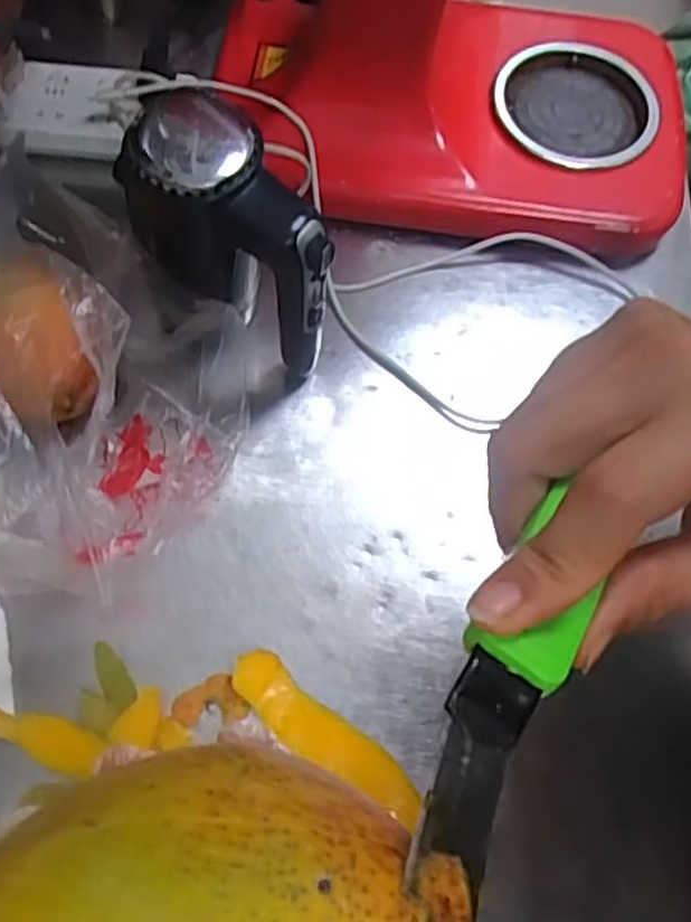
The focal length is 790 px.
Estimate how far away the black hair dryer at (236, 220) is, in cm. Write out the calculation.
Edge pixels: (124, 132), (321, 331)
True span ~ 18.3 cm
Apparent span = sqrt((321 - 124)**2 + (331 - 132)**2) = 280 px
Depth = focal length * true span / apparent span = 790 * 18.3 / 280 = 51.6 cm
